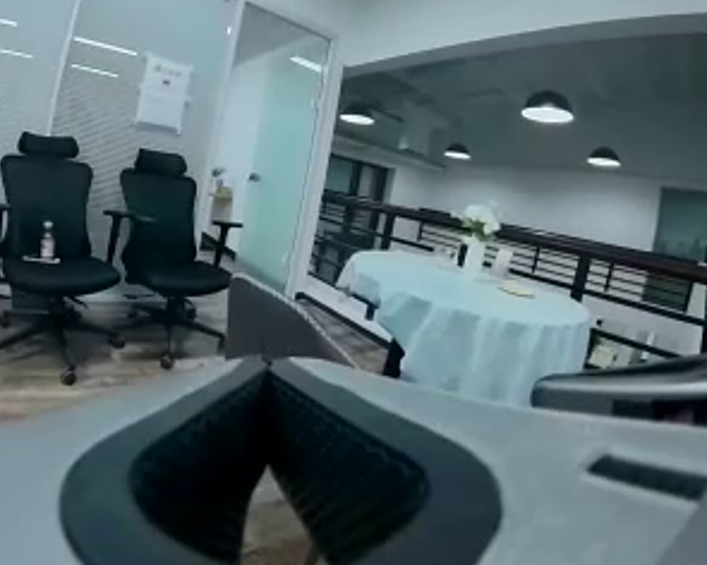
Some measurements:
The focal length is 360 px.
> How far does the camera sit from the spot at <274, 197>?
3.30 m.
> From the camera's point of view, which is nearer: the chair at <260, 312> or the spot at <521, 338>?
The chair at <260, 312>.
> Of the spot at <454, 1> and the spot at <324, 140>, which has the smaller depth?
The spot at <454, 1>.
